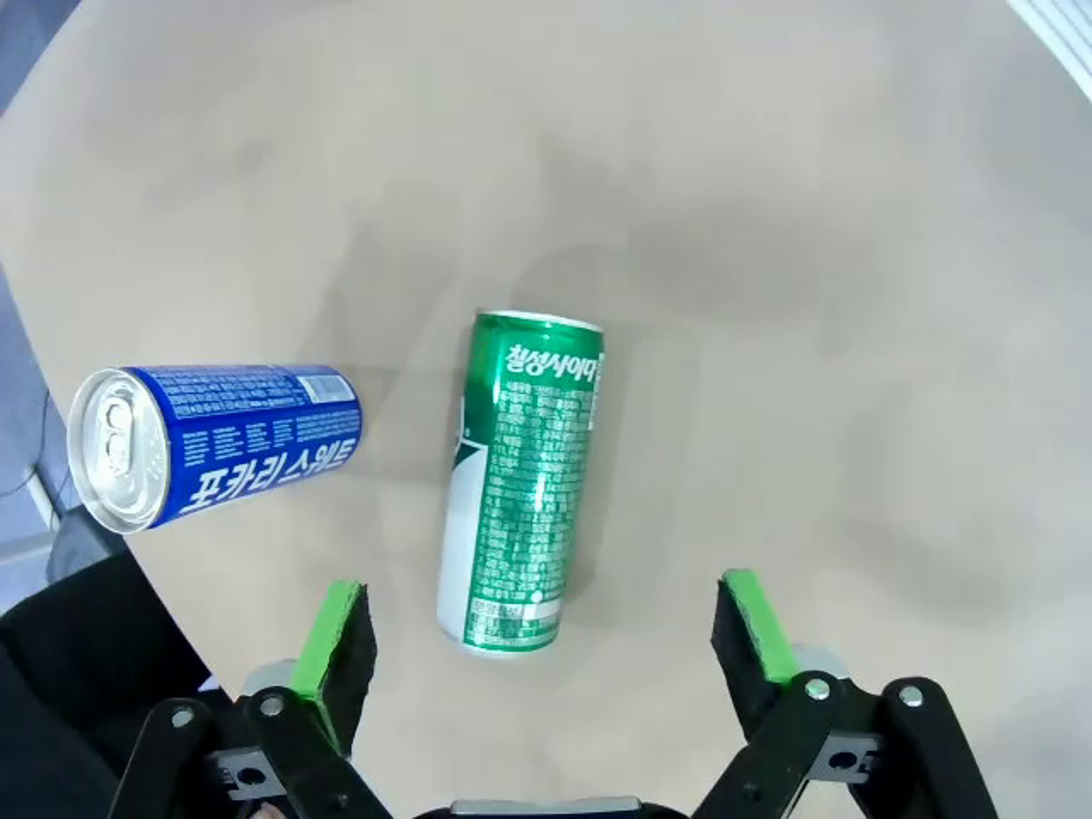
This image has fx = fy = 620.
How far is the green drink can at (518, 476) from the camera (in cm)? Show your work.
Actual size ~ 12.8 cm
Endpoints: (493, 653), (542, 315)
Size in pixels = sqrt((542 - 493)**2 + (653 - 315)**2) = 342 px
Distance = focal length * actual size / size in pixels = 620 * 12.8 / 342 = 23.2 cm
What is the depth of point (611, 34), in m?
0.246
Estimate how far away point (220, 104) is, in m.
0.284
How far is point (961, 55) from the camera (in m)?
0.214
